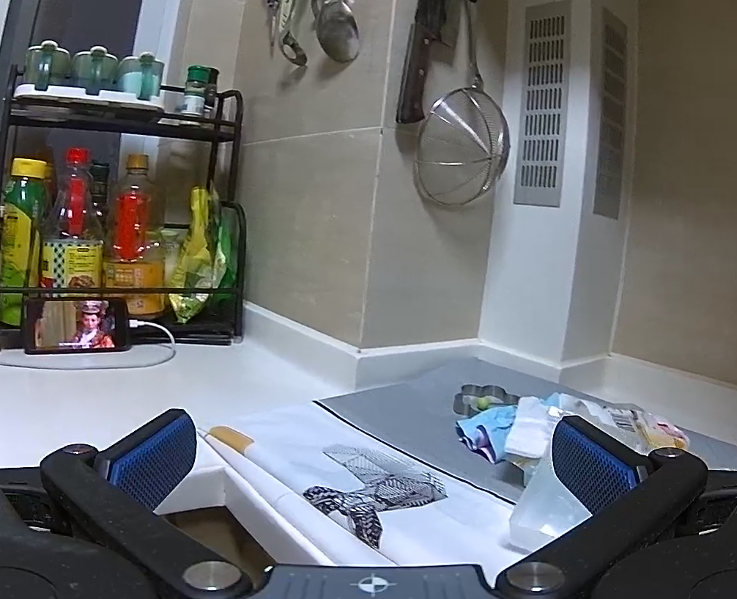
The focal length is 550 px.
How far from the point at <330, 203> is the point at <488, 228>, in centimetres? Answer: 23.4cm
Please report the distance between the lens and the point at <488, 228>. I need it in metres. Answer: 0.792m
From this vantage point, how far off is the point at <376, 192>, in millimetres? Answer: 663mm
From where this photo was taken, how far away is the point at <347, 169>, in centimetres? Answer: 70.5cm
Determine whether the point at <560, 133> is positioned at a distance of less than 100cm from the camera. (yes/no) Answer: Yes
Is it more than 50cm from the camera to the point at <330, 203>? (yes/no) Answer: Yes
